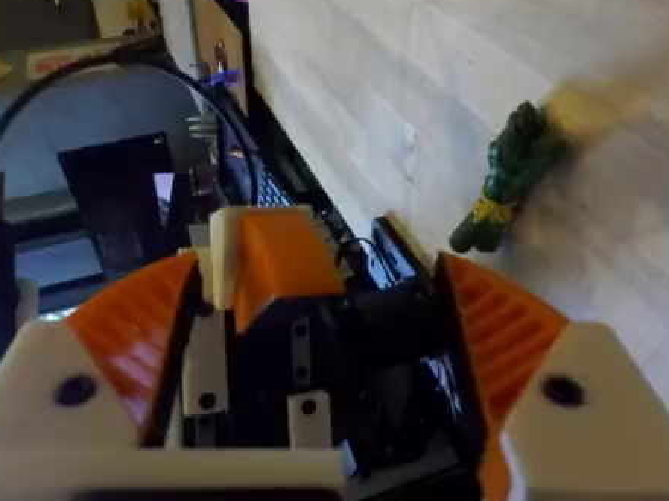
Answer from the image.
| nearer the camera, pixel (119, 99) or pixel (277, 97) | Pixel (277, 97). |
| pixel (169, 103) rearward offset from pixel (411, 181) | 2.58 m. |
| Distance (pixel (158, 230), pixel (119, 99)) | 1.21 m. |
| measured depth of pixel (158, 230) | 2.09 m. |
